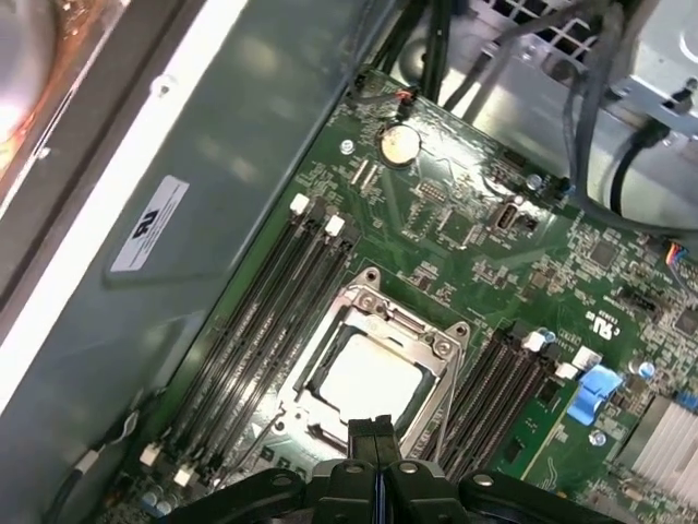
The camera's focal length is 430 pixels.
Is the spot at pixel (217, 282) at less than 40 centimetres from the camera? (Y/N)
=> Y.
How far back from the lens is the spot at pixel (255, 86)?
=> Estimated at 0.133 metres.
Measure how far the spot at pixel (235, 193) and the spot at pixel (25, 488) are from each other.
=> Best guess: 0.128 metres.
